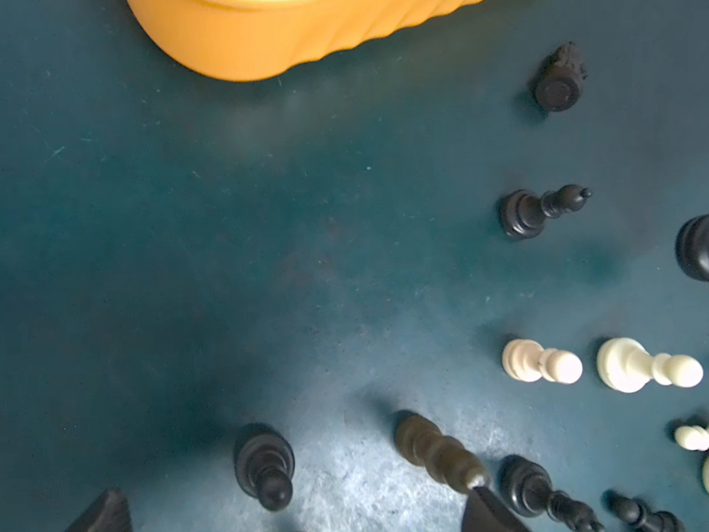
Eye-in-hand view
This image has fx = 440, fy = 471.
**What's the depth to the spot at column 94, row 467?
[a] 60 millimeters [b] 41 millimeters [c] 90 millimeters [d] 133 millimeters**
[d]

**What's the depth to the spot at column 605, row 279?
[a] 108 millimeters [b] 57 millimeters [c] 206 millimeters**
[c]

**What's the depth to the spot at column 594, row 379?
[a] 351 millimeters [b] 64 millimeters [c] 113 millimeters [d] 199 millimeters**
[d]

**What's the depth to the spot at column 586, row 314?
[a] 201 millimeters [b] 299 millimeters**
[a]

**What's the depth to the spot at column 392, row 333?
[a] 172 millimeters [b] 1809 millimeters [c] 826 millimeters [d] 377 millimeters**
[a]

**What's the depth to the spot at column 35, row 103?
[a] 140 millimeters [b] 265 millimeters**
[a]

